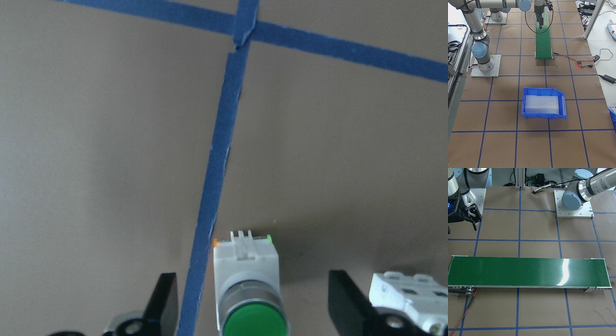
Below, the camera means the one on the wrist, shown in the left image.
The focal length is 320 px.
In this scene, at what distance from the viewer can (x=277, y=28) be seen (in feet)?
0.533

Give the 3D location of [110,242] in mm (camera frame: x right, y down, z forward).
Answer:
(-65, 42, 178)

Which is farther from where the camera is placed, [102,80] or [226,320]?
[102,80]

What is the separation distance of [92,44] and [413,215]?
0.195 m

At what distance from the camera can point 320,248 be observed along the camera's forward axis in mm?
183

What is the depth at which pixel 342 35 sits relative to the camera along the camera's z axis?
0.539 ft

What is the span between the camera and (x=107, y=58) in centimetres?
16.2

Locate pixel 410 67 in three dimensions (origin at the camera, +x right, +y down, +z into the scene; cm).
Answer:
(9.5, -5.2, 16.9)

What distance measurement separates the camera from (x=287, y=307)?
189 millimetres

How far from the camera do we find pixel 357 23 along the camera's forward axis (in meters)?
0.164

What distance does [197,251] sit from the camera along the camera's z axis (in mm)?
181

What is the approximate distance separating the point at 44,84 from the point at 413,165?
199 millimetres

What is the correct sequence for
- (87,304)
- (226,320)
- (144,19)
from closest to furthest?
(226,320) < (144,19) < (87,304)

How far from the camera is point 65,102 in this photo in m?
0.164

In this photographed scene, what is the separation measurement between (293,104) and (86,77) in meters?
0.107

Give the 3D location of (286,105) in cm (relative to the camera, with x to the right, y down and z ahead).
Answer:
(3.0, -3.1, 16.9)

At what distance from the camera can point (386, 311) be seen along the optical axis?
169mm

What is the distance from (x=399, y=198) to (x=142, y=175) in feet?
0.465

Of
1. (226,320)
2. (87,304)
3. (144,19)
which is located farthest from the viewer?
(87,304)

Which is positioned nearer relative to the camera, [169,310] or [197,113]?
[169,310]

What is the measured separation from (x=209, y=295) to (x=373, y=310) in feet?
0.319

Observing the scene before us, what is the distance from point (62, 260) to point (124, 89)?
100 millimetres
